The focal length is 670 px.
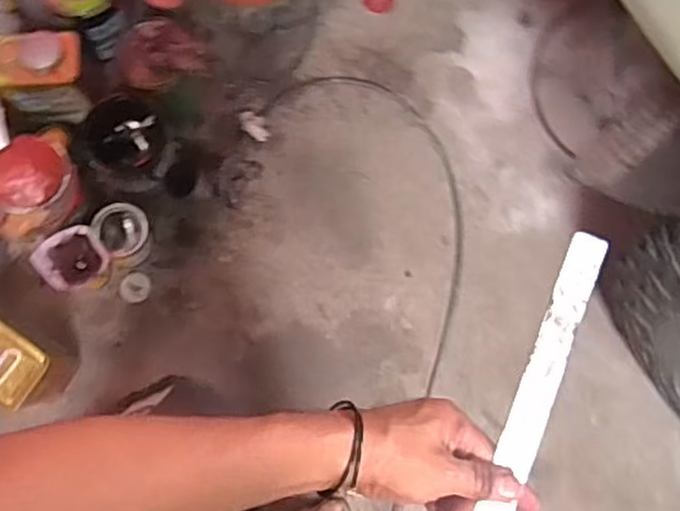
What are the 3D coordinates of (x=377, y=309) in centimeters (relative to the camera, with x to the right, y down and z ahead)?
(7.6, 10.9, 144.0)

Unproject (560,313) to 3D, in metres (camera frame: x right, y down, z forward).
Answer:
(0.155, 0.040, 0.495)

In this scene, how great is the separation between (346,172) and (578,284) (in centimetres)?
100.9

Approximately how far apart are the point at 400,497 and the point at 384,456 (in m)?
0.028

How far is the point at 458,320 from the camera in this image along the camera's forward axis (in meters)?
1.467

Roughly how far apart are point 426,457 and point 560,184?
120.4cm

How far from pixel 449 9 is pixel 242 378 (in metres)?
0.974

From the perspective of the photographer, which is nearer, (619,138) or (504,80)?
(619,138)

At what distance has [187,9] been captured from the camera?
1.402 m

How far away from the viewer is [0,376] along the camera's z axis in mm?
1098

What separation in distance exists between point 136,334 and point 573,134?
107.6 cm

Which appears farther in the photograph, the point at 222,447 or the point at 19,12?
the point at 19,12

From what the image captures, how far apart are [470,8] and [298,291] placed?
79.1 centimetres

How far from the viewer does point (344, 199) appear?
4.799ft

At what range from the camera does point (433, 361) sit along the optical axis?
1.438m

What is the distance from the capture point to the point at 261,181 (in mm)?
1455

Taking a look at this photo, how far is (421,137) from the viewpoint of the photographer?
1504 mm

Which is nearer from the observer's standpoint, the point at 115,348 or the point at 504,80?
the point at 115,348

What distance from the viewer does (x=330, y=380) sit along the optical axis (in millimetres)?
1404

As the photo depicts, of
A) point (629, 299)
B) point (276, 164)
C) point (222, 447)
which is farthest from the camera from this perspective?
point (276, 164)

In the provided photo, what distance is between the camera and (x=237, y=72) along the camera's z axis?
4.885ft

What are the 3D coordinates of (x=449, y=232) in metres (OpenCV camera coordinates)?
(0.237, -0.054, 1.494)

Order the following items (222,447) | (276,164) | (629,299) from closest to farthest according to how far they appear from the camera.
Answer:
(222,447) → (629,299) → (276,164)
